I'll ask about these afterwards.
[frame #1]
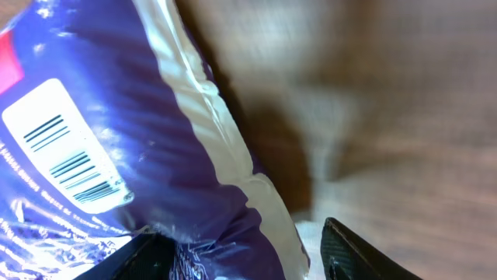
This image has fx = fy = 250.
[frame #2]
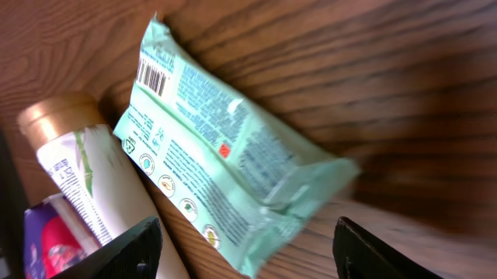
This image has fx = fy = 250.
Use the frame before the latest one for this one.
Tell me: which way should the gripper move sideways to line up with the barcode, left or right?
left

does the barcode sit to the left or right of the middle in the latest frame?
left

